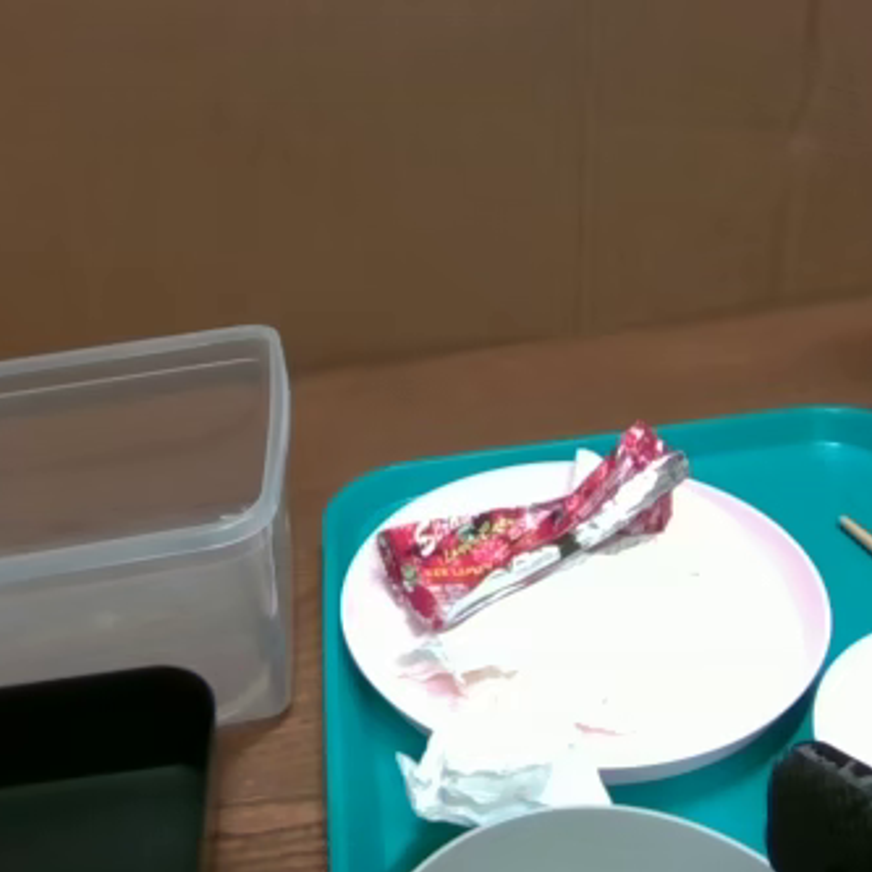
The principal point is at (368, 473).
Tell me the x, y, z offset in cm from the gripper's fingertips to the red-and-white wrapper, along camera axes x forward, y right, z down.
(25.4, 3.9, 0.2)
